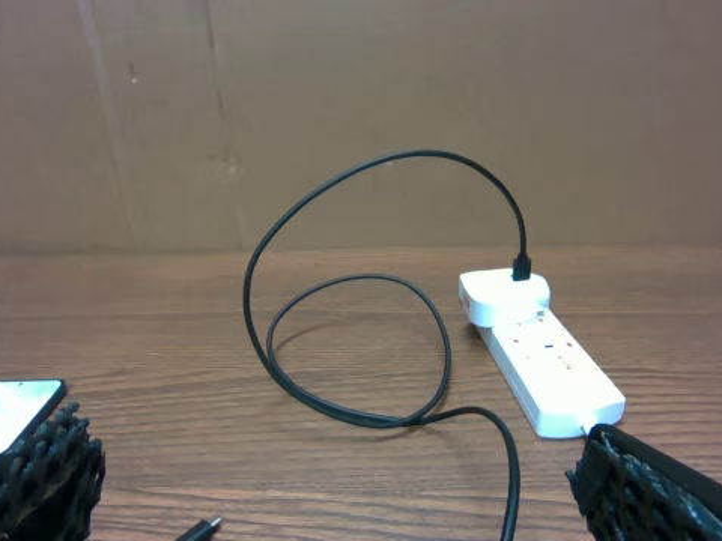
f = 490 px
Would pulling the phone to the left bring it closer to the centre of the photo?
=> No
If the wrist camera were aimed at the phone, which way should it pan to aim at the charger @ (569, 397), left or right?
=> Right
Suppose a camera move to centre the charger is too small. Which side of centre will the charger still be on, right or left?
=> Right
